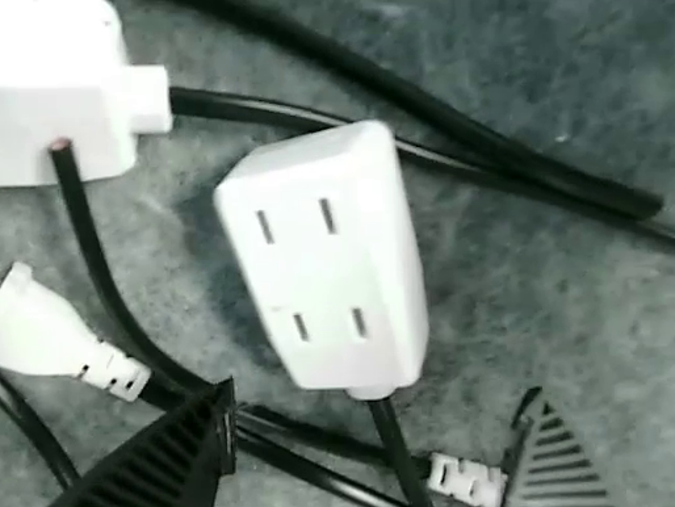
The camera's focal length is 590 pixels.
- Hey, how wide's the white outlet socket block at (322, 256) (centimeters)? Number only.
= 3.6
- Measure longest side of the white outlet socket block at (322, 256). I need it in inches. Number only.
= 2.4
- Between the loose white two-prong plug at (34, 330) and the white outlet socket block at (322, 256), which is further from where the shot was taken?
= loose white two-prong plug
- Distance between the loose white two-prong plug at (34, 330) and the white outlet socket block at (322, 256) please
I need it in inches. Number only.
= 2.7
